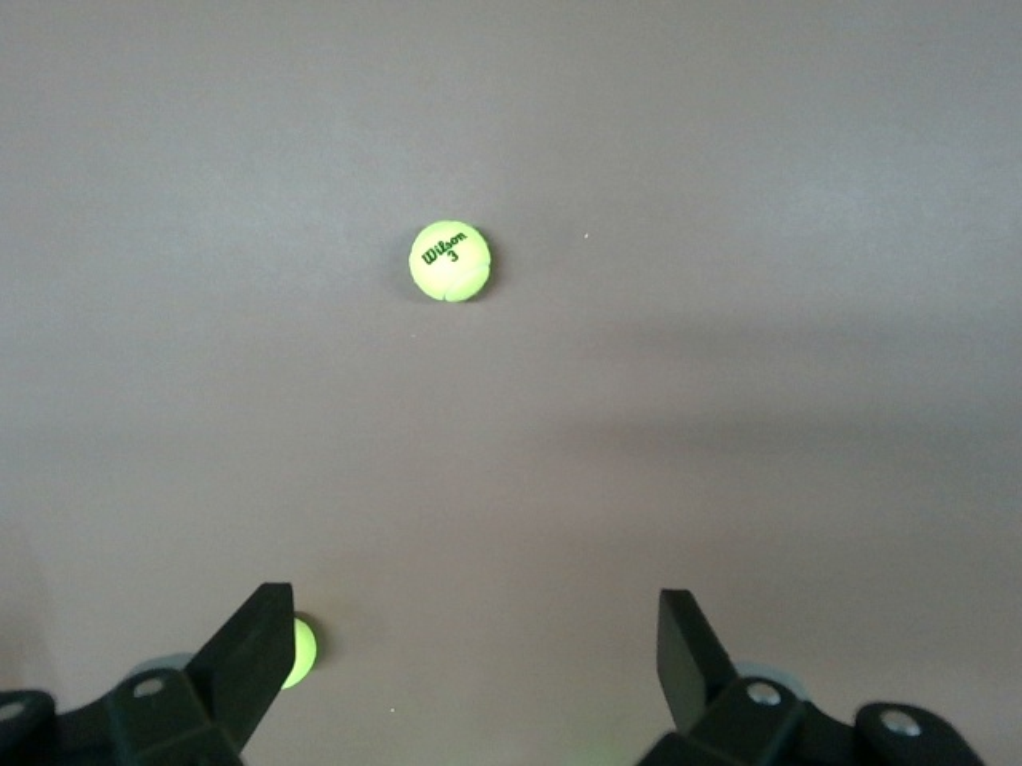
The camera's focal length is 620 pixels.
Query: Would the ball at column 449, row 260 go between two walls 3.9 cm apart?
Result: no
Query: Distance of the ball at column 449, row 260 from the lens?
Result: The camera is 50.9 cm from the ball at column 449, row 260.
